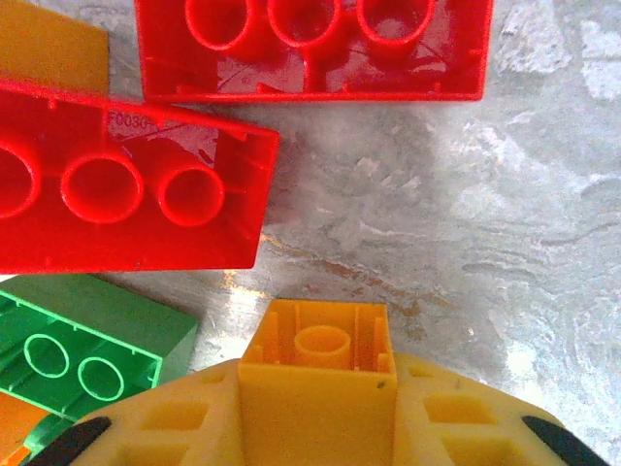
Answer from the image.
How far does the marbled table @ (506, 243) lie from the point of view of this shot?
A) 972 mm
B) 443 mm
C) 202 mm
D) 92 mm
D) 92 mm
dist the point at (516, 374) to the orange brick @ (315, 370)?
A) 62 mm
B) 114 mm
A) 62 mm
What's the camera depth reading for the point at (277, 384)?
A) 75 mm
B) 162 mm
A) 75 mm
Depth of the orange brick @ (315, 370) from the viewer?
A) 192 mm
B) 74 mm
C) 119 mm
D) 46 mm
B) 74 mm
